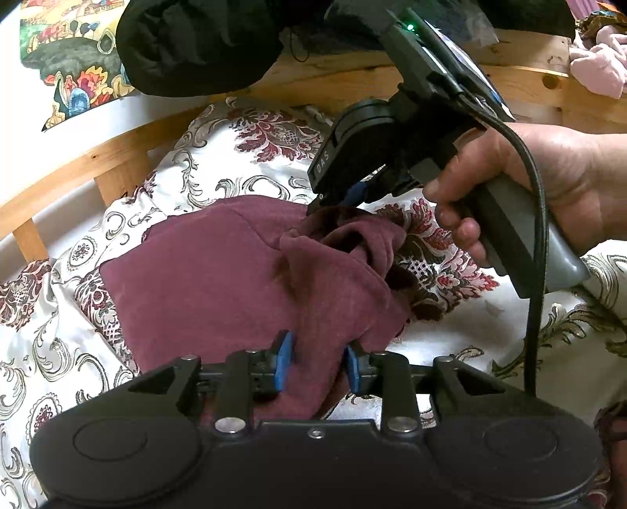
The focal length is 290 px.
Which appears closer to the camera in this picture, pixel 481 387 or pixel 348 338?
pixel 481 387

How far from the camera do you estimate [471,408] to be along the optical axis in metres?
0.06

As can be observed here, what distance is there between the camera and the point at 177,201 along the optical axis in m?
0.38

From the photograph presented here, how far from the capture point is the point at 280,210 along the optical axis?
0.29 m

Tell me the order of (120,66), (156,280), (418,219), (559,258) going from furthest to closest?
(120,66) → (418,219) → (156,280) → (559,258)

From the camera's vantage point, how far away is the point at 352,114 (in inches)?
5.95

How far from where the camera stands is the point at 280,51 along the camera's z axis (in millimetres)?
356

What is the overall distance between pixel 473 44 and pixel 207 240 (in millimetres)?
446

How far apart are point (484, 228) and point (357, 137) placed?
0.09 metres

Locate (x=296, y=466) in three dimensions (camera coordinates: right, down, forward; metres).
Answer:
(-0.004, 0.038, 0.048)

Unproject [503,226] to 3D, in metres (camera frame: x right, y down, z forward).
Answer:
(0.095, -0.022, 0.126)

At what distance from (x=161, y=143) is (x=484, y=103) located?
1.865ft

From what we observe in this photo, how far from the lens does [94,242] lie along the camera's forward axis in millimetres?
366

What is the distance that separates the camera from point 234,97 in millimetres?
471

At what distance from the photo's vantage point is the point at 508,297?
0.20m

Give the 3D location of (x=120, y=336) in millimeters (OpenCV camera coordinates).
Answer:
(-199, 68, 244)

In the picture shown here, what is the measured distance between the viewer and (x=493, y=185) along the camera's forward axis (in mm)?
128

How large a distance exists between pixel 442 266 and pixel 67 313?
40.2 cm

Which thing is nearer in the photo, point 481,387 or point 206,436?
point 206,436

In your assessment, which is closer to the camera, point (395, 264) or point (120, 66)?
point (395, 264)

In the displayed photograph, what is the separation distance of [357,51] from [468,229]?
398 mm

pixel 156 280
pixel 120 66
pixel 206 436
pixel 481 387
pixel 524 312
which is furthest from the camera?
pixel 120 66

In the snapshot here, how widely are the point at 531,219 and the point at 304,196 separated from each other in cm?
27.5
